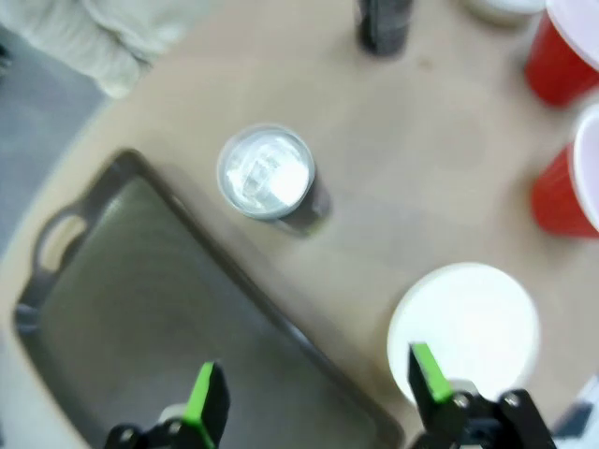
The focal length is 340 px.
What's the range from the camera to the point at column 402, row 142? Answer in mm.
approximately 285 millimeters
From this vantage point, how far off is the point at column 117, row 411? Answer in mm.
approximately 264 millimeters
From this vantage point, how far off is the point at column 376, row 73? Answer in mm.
approximately 294 millimeters
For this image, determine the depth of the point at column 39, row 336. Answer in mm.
approximately 281 millimeters
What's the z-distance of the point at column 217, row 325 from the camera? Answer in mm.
approximately 272 millimeters
